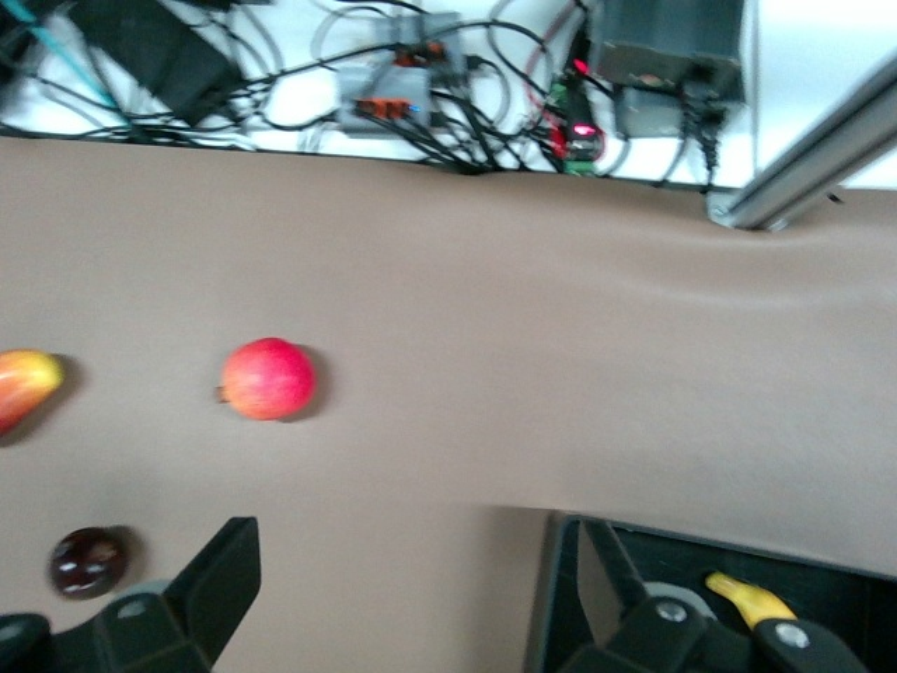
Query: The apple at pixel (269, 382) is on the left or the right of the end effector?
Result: Left.
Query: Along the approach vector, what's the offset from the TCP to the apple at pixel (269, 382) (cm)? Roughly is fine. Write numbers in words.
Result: Thirty centimetres.
